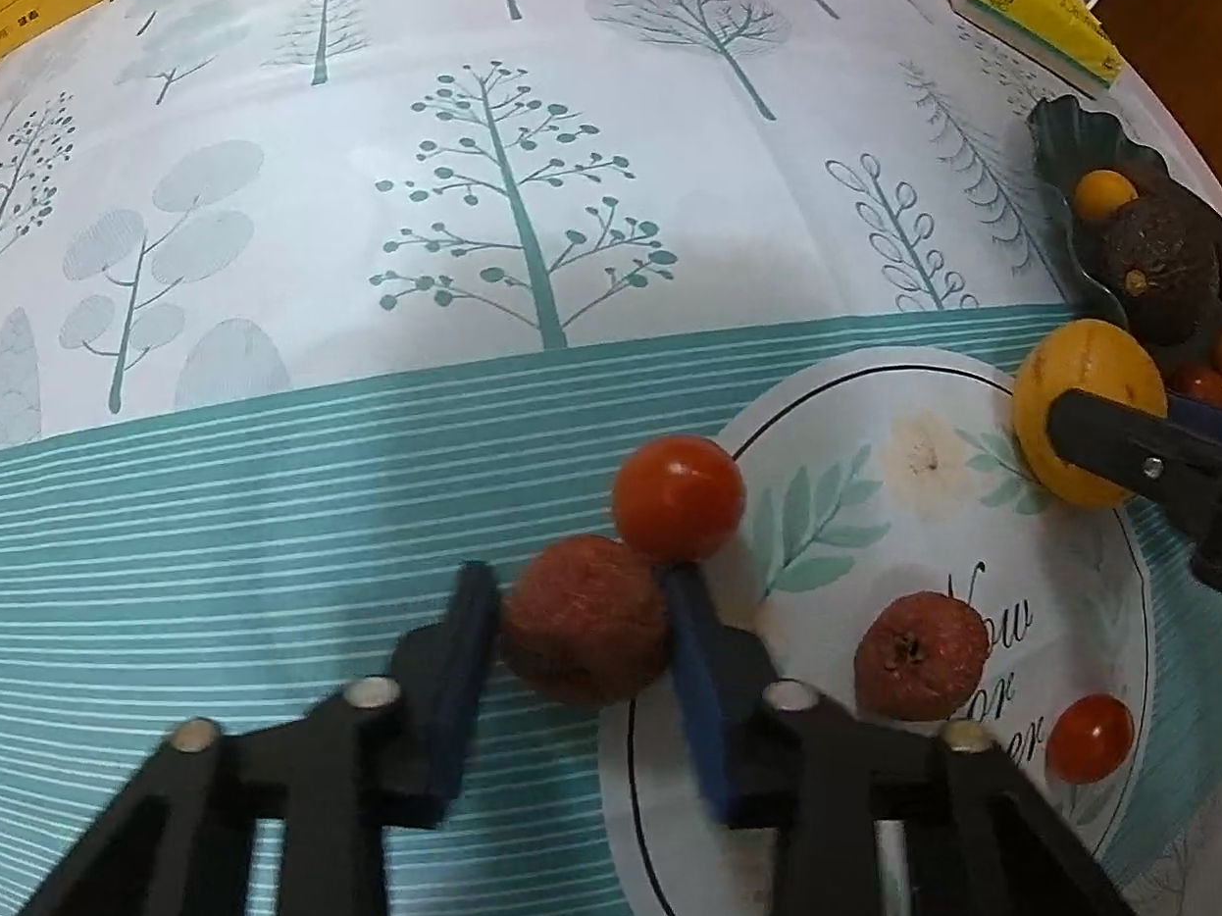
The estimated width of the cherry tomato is 1.0in.
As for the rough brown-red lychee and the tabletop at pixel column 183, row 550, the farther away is the tabletop.
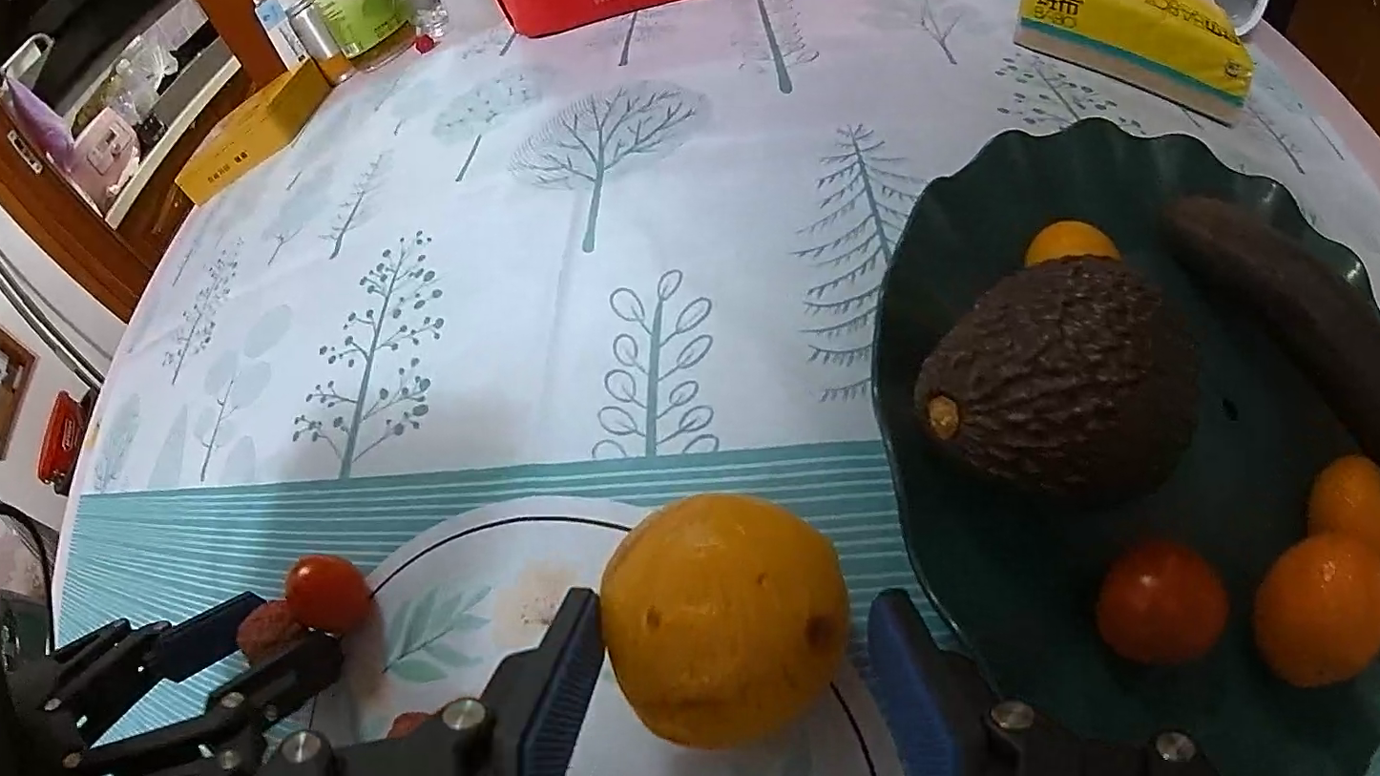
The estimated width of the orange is 1.9in.
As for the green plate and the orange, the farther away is the green plate.
